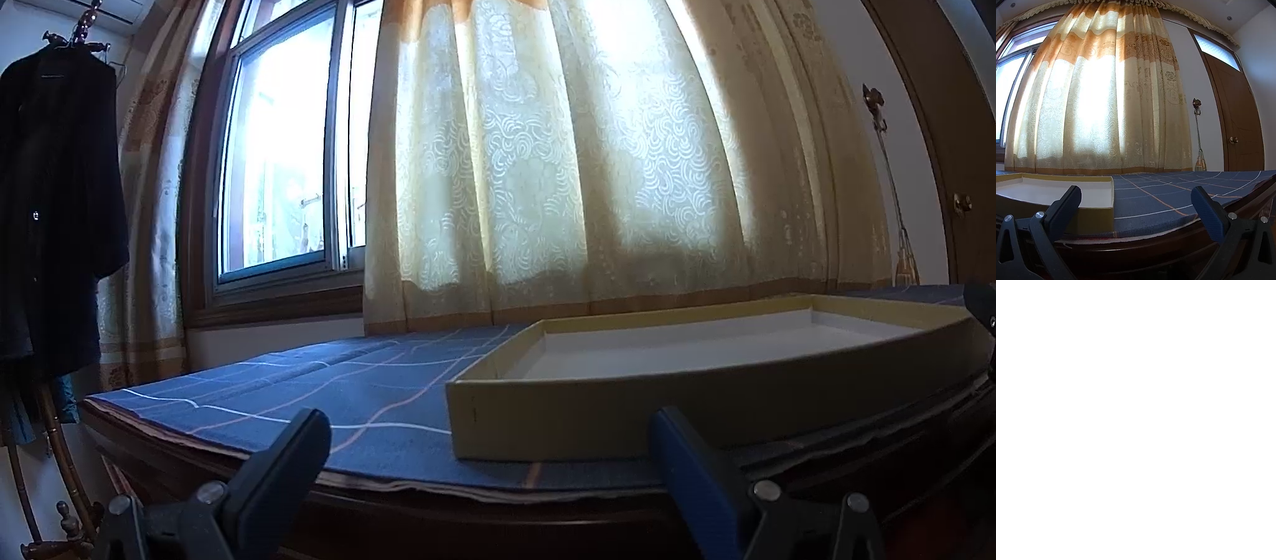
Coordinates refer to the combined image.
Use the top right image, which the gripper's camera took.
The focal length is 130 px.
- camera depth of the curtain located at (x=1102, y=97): 67 centimeters
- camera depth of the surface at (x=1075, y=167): 62 centimeters
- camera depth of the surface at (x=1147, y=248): 9 centimeters
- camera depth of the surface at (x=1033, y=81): 59 centimeters
